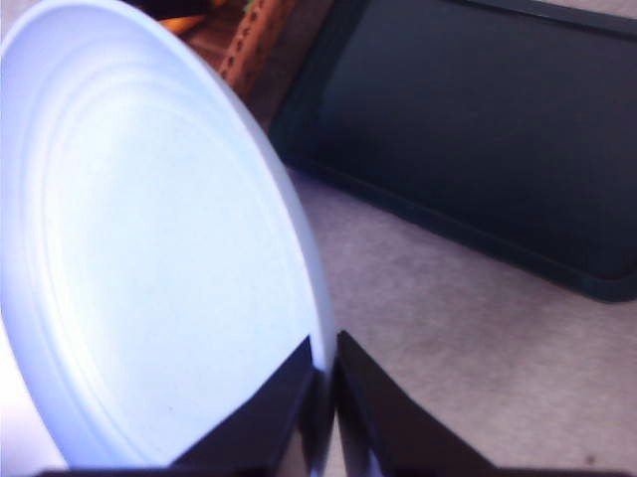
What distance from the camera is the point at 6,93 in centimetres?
16.9

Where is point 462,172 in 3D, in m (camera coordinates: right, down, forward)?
(0.087, -0.042, 0.288)

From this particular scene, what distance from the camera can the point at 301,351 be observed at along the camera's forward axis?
105 mm

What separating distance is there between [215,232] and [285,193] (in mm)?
60

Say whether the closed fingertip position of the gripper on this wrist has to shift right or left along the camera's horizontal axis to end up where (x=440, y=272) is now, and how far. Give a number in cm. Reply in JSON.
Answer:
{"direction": "right", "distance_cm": 7.1}

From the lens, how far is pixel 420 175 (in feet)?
0.977

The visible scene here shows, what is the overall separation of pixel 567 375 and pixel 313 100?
0.810ft

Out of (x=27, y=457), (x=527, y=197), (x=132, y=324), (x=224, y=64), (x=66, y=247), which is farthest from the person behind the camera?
(x=27, y=457)

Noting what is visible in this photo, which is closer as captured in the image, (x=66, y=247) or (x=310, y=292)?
(x=310, y=292)

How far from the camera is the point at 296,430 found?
77 millimetres

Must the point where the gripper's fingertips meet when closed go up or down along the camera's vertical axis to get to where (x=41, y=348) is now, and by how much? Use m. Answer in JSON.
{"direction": "down", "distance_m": 0.022}

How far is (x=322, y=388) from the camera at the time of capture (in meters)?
0.096

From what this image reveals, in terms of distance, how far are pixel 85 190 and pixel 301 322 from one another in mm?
119

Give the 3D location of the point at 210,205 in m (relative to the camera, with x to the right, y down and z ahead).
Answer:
(-0.036, -0.010, 0.139)

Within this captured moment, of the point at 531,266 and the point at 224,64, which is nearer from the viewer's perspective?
the point at 531,266

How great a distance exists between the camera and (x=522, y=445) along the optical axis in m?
0.247

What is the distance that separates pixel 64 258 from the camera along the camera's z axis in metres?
0.204

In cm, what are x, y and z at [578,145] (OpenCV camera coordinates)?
(14.9, -5.4, 26.6)

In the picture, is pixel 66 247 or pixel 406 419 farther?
pixel 66 247

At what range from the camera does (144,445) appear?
173 millimetres

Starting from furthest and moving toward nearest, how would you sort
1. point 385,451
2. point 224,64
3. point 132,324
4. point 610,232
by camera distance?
point 224,64 > point 610,232 > point 132,324 > point 385,451

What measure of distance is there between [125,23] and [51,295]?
0.144 m

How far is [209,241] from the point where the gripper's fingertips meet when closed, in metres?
0.051

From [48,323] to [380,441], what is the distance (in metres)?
0.197

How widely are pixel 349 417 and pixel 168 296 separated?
0.094 m

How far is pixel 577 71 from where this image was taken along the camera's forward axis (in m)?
0.275

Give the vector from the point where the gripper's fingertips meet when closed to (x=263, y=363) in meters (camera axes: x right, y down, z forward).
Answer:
(-0.020, 0.008, 0.009)
